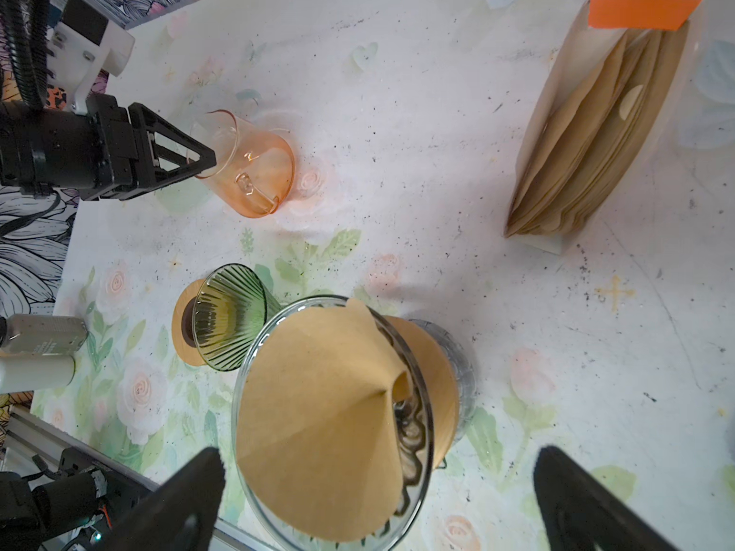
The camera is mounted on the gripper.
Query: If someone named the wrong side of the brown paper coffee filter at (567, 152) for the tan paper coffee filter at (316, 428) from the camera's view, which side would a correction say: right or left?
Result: Left
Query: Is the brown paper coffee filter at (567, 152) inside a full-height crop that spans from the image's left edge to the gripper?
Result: No
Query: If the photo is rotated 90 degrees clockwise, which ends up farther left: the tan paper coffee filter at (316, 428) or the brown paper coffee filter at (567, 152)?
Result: The tan paper coffee filter
